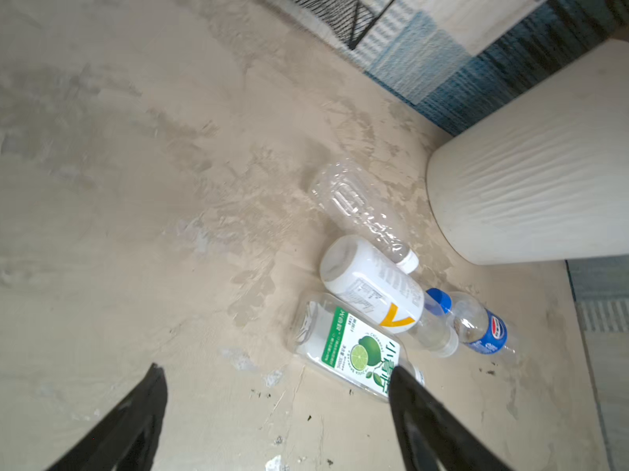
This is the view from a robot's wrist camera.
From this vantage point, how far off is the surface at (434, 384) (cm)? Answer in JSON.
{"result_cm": 37.9}
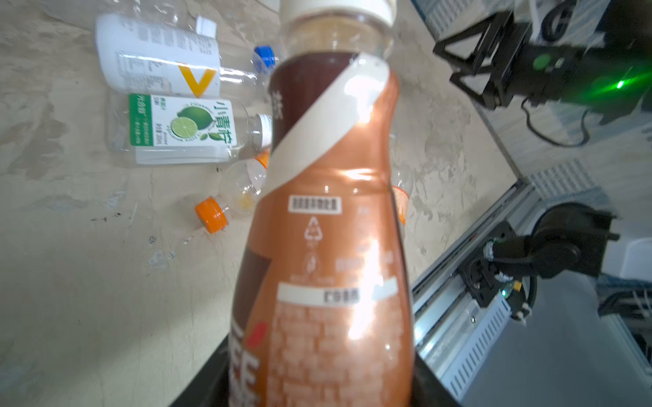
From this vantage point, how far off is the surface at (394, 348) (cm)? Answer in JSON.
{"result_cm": 5.7}
